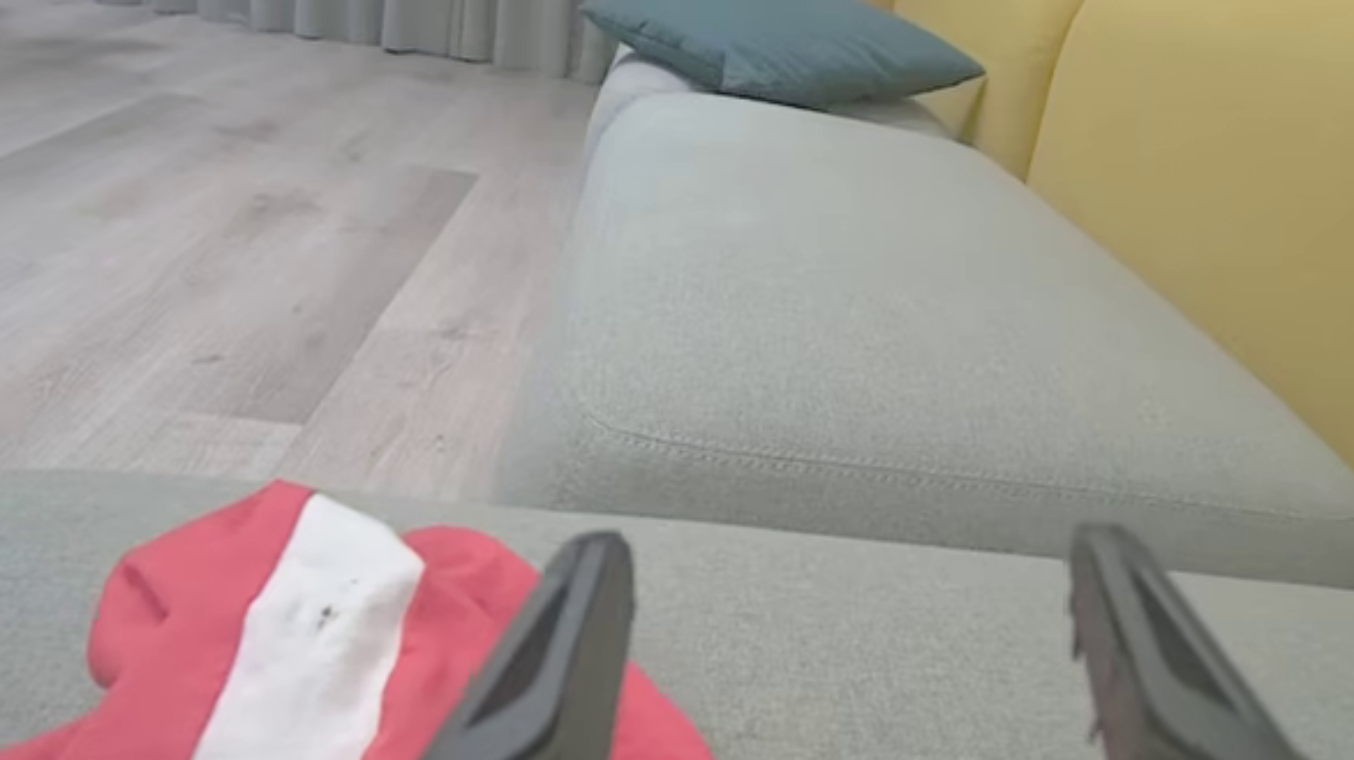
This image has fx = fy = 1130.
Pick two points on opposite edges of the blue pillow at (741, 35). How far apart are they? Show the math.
True span ≈ 65.1 cm
Endpoints: (583, 11), (982, 72)
Span in pixels = √((982 - 583)² + (72 - 11)²) = 404 px
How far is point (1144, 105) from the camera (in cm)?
129.3
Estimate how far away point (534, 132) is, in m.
2.776
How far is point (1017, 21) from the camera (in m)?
1.736
